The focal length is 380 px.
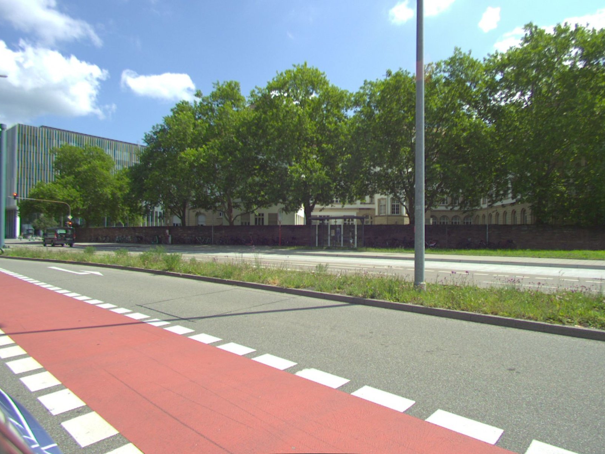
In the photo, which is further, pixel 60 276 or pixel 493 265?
pixel 493 265

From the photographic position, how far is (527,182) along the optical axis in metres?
28.7

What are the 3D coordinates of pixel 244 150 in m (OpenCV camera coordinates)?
(-5.33, -6.88, 35.33)

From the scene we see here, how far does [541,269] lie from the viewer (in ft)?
50.4

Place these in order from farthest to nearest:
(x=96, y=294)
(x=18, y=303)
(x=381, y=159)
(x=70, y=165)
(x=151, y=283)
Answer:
(x=70, y=165)
(x=381, y=159)
(x=151, y=283)
(x=96, y=294)
(x=18, y=303)

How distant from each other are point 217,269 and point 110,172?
227ft

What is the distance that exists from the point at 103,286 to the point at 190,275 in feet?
7.86

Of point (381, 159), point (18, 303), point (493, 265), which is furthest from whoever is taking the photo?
point (381, 159)

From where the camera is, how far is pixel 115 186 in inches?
2448

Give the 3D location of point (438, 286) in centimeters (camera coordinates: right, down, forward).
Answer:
(279, 120, 766)

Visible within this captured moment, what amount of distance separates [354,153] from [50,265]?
2312 centimetres

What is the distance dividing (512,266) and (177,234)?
133 feet

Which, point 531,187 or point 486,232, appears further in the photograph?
point 486,232

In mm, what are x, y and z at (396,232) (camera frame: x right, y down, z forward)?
(9126, 561, 36254)

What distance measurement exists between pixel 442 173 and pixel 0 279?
2710cm

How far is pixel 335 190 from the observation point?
35.7 metres

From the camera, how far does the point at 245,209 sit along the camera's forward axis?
4911 centimetres

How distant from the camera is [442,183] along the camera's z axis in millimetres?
32284

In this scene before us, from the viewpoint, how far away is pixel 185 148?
125ft

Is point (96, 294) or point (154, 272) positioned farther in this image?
point (154, 272)

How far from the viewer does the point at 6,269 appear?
1565 cm

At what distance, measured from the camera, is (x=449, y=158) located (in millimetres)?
32175

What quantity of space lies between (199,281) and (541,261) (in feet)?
51.4
